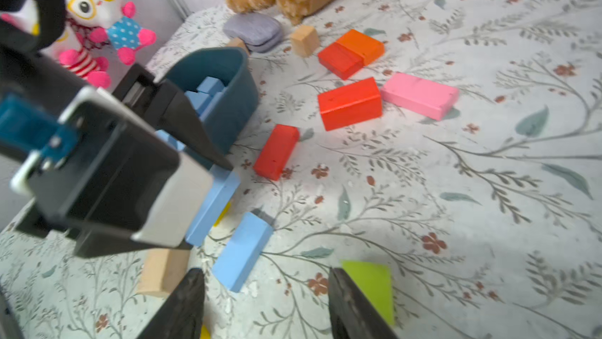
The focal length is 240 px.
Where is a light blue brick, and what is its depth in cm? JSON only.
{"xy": [237, 260], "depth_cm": 21.0}
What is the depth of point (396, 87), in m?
0.243
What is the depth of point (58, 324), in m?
0.273
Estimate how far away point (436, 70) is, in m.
0.254
